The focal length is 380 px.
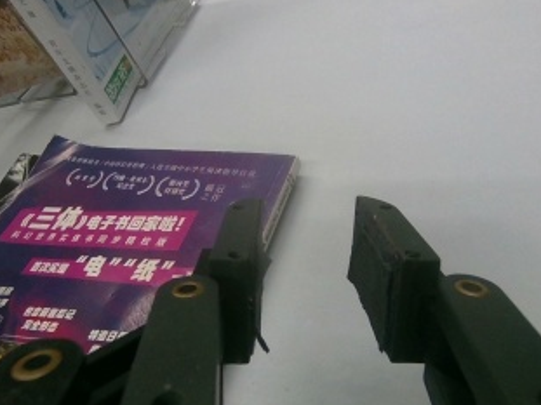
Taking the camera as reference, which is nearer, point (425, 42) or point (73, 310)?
point (73, 310)

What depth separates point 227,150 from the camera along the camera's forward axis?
23.6 cm

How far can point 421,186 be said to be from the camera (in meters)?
0.18

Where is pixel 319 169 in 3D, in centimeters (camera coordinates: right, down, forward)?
(2.6, -1.8, 20.2)

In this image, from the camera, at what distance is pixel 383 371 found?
135 mm

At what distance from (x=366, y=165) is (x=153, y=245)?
0.11 m

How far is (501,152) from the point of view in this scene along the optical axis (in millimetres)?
174

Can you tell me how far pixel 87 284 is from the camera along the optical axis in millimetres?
186

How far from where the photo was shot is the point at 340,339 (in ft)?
0.48

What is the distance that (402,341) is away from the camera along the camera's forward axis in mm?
76

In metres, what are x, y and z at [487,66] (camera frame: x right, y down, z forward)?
(0.122, -0.076, 0.210)

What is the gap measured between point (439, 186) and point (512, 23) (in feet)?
0.44

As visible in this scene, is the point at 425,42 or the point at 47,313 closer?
the point at 47,313

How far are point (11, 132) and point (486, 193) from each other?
38.4 centimetres

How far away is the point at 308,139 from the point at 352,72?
0.209 feet

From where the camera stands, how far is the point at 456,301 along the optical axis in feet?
0.22

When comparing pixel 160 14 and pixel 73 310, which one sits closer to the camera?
pixel 73 310

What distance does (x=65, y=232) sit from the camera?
212 millimetres

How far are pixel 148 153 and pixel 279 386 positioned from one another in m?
0.15

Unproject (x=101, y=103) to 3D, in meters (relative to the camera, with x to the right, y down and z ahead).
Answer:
(-0.125, -0.074, 0.281)

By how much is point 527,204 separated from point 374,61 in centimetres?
13.4

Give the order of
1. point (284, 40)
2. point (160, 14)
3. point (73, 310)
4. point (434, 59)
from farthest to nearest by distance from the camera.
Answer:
point (160, 14), point (284, 40), point (434, 59), point (73, 310)

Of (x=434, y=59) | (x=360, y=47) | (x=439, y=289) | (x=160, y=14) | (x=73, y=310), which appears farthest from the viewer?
(x=160, y=14)
